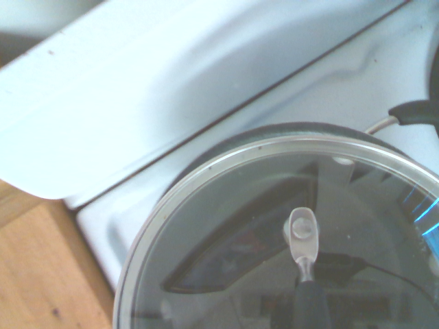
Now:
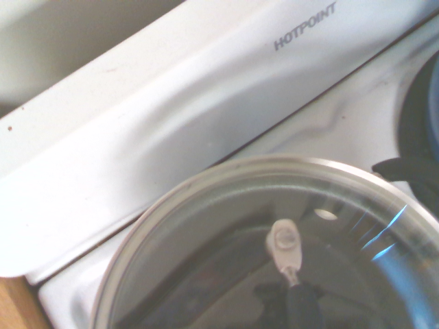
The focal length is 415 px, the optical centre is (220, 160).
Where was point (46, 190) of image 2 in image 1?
[88, 117]
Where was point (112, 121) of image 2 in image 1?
[149, 51]
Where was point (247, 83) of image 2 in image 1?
[281, 19]
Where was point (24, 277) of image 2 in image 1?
[62, 201]
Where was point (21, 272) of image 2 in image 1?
[62, 195]
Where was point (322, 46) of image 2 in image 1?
out of view
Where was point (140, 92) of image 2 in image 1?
[178, 22]
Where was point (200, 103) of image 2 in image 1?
[234, 38]
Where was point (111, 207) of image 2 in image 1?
[145, 139]
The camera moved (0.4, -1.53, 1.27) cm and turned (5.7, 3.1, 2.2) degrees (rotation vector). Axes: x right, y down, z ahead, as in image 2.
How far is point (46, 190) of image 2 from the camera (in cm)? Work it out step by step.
Match in image 1: (88, 117)
Lens distortion: small
Without the rotation = (88, 117) rotated by (-5.7, -3.1, -2.2) degrees = (63, 164)
Shift in y = 164 - 190 = -26 px
Pixels from centre = 164 - 160 = 4 px
Depth = (focal length * move down - pixels from centre * move ahead) / shift = (415 * (-1.53) - 4 * 1.27) / (-26) = (-634.95 - 5.08) / (-26) = -640.03 / (-26) = 24.6 cm
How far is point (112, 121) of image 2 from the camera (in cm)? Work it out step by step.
Match in image 1: (149, 51)
Lens distortion: small
Without the rotation = (149, 51) rotated by (-5.7, -3.1, -2.2) degrees = (124, 96)
Shift in y = 96 - 121 = -25 px
Pixels from centre = 96 - 160 = -64 px
Depth = (focal length * move down - pixels from centre * move ahead) / shift = (415 * (-1.53) - (-64) * 1.27) / (-25) = (-634.95 - (-81.28)) / (-25) = -553.67 / (-25) = 22.1 cm
